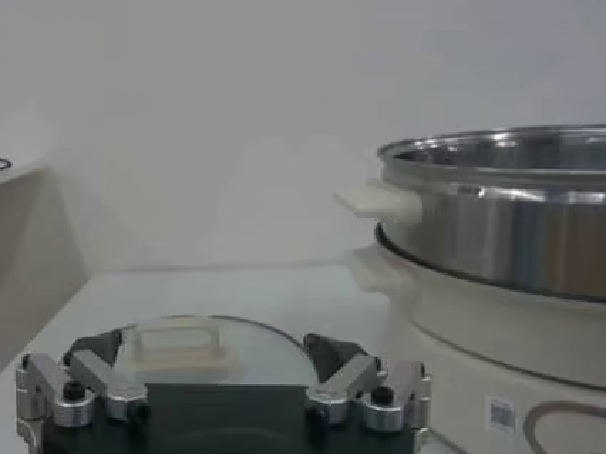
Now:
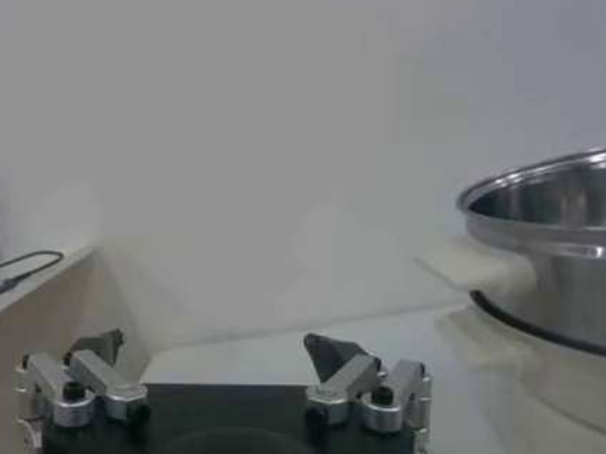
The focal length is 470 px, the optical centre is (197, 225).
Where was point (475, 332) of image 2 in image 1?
[372, 262]
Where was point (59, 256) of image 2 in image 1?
[7, 164]
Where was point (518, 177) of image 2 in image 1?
[434, 143]
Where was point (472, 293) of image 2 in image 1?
[376, 230]
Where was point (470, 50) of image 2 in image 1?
[426, 27]
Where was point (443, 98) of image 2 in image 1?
[394, 69]
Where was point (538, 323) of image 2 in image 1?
[419, 253]
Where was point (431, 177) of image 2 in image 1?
[371, 142]
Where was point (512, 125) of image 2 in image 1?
[450, 105]
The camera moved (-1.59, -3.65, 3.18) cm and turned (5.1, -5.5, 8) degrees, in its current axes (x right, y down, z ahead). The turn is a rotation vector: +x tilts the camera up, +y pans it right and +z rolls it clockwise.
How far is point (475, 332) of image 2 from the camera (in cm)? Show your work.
Same point in image 1: (372, 262)
Lens distortion: small
With the camera's turn undone = (372, 262) rotated by (-5.1, 5.5, -8) degrees = (434, 277)
Parallax in y = 277 - 332 = -55 px
Pixels from centre = 277 - 225 = 52 px
Depth = (focal length * move down - pixels from centre * move ahead) / parallax = (470 * (-3.65) - 52 * 3.18) / (-55) = (-1715.5 - 165.36) / (-55) = -1880.86 / (-55) = 34.2 cm
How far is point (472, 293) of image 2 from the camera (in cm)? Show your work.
Same point in image 1: (376, 230)
Lens distortion: small
With the camera's turn undone = (376, 230) rotated by (-5.1, 5.5, -8) degrees = (432, 244)
Parallax in y = 244 - 293 = -49 px
Pixels from centre = 244 - 225 = 19 px
Depth = (focal length * move down - pixels from centre * move ahead) / parallax = (470 * (-3.65) - 19 * 3.18) / (-49) = (-1715.5 - 60.42) / (-49) = -1775.92 / (-49) = 36.2 cm
